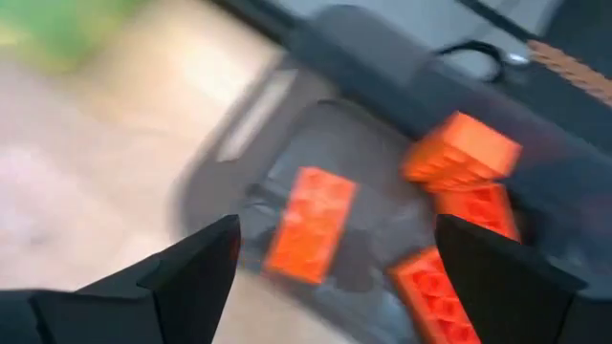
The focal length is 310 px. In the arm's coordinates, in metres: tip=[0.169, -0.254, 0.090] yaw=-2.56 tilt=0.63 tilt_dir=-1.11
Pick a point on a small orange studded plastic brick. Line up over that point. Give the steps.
Small orange studded plastic brick: pixel (302, 249)
Spot straight below the gripper: (324, 233)
Error right in the image ≈ -0.010 m
Error up in the image ≈ -0.008 m
Image right, in the arm's axes = (cos(yaw), sin(yaw)) = (cos(-2.56), sin(-2.56)) = (-0.836, -0.549)
Image up, in the arm's axes = (-sin(yaw), cos(yaw)) = (0.549, -0.836)
Move = error right * image right + error up * image up = -0.010 * (-0.836, -0.549) + (-0.008) * (0.549, -0.836) = (0.004, 0.012) m
Goal = tip + move = (0.169, -0.254) + (0.004, 0.012) = (0.173, -0.242) m
Distance to move = sqrt(0.004^2 + 0.012^2) = 0.013 m
Already lined up (within 0.02 m)? 0.013 < 0.02, so yes
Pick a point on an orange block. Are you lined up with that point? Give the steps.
Orange block: pixel (464, 154)
Spot straight below the gripper: (324, 233)
Error right in the image ≈ 0.070 m
Error up in the image ≈ 0.039 m
Image right, in the arm's axes = (cos(yaw), sin(yaw)) = (cos(-2.56), sin(-2.56)) = (-0.836, -0.549)
Image up, in the arm's axes = (-sin(yaw), cos(yaw)) = (0.549, -0.836)
Move = error right * image right + error up * image up = 0.070 * (-0.836, -0.549) + 0.039 * (0.549, -0.836) = (-0.037, -0.071) m
Goal = tip + move = (0.169, -0.254) + (-0.037, -0.071) = (0.132, -0.325) m
Distance to move = sqrt((-0.037)^2 + (-0.071)^2) = 0.080 m
Lined up (within 0.02 m)? 0.080 >= 0.02, so no
